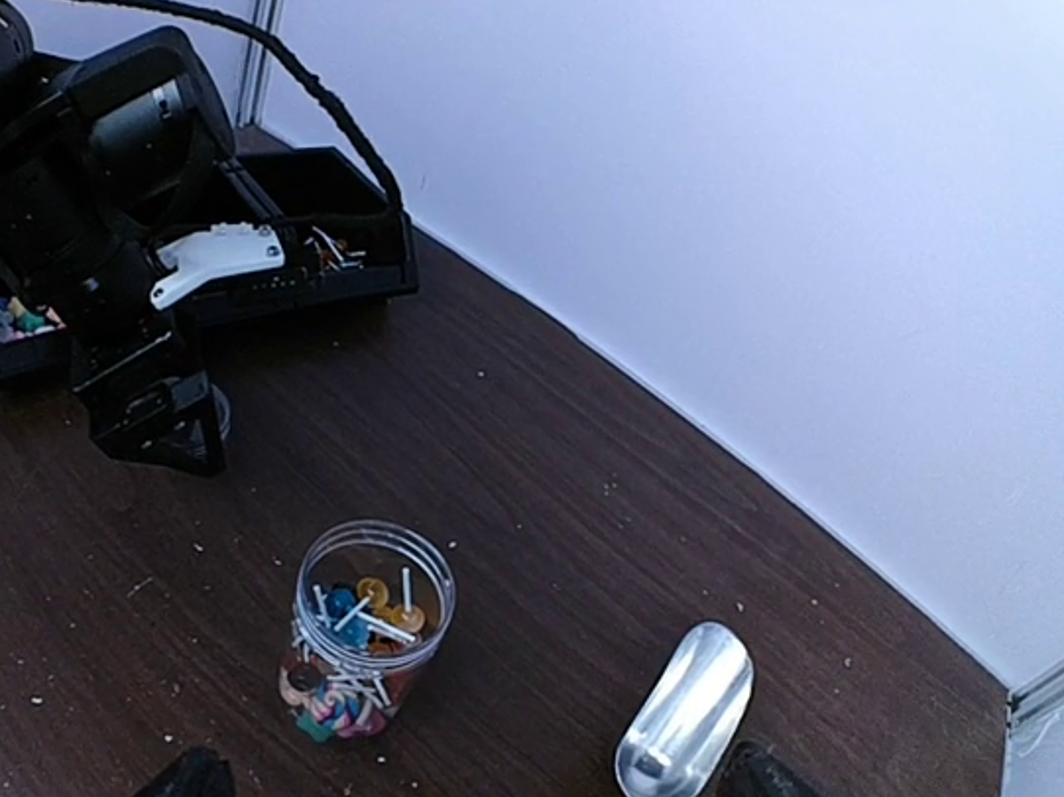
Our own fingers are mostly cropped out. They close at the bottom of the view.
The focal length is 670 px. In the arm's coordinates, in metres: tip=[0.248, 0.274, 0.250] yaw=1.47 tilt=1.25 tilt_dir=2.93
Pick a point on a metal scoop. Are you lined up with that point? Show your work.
Metal scoop: at (685, 717)
Spot straight below the gripper: below the picture
Gap right in the picture ≈ 0.180 m
Gap up in the picture ≈ 0.102 m
Picture right, in the arm's axes = (cos(yaw), sin(yaw)) = (cos(1.47), sin(1.47)) = (0.101, 0.995)
Picture up, in the arm's axes = (-sin(yaw), cos(yaw)) = (-0.995, 0.101)
Move = gap right · picture right + gap up · picture up = 0.180 · (0.101, 0.995) + 0.102 · (-0.995, 0.101) = (-0.083, 0.189) m
Goal = tip + move = (0.248, 0.274) + (-0.083, 0.189) = (0.165, 0.463) m
Length of the move = √((-0.083)² + 0.189²) = 0.206 m
Lined up (within 0.02 m)? 0.206 ≥ 0.02, so no
